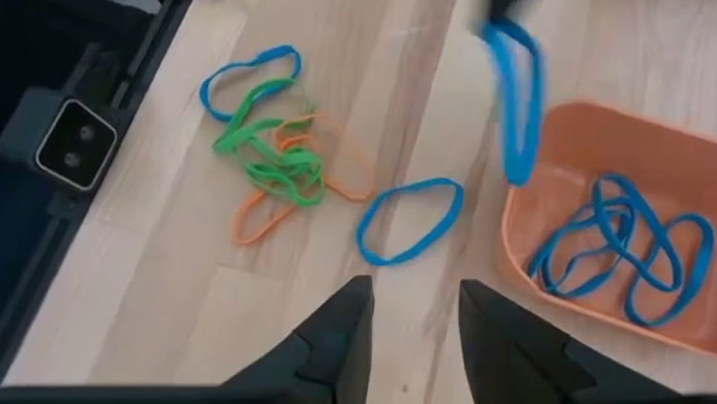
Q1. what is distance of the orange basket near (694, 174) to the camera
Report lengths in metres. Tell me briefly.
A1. Maybe 0.246 m.

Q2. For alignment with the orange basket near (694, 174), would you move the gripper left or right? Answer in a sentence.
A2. That's right.

